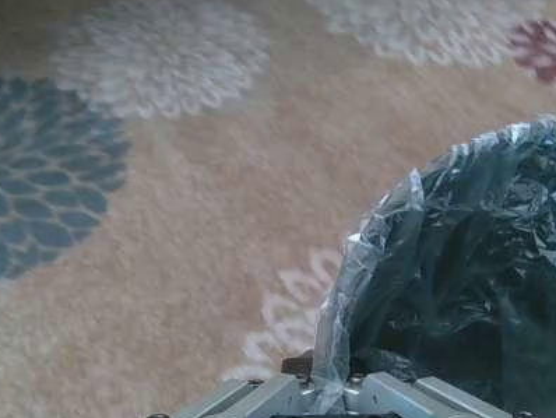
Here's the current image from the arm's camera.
Of point (369, 56) and point (35, 283), which has the smaller depth? Point (35, 283).
Please tell me the depth of point (312, 140) as seen from the camera. No need to be exact. About 77 cm.
How far is point (326, 241) from where the picture was taken? No need to be exact. About 66 cm.
Given 40 cm, is point (498, 90) nearer the camera than that? Yes or no? No.
